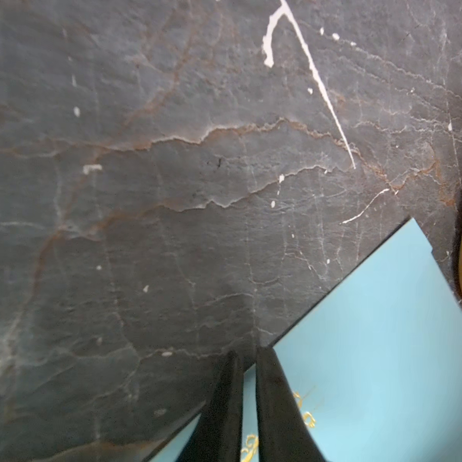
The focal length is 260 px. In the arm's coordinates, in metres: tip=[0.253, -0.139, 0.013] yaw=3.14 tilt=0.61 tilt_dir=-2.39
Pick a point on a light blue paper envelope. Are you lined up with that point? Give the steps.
Light blue paper envelope: at (390, 372)
Where the gripper would land, going straight down: (245, 362)
Offset right in the image ~ 0.084 m
Offset up in the image ~ -0.027 m
Image right, in the arm's axes = (cos(yaw), sin(yaw)) = (cos(3.14), sin(3.14)) = (-1.000, 0.002)
Image up, in the arm's axes = (-sin(yaw), cos(yaw)) = (-0.002, -1.000)
Move = offset right * image right + offset up * image up = 0.084 * (-1.000, 0.002) + (-0.027) * (-0.002, -1.000) = (-0.084, 0.027) m
Target = tip + move = (0.253, -0.139) + (-0.084, 0.027) = (0.169, -0.112) m
Length of the move = sqrt((-0.084)**2 + 0.027**2) = 0.088 m
Lined up (within 0.02 m)? 0.088 >= 0.02, so no
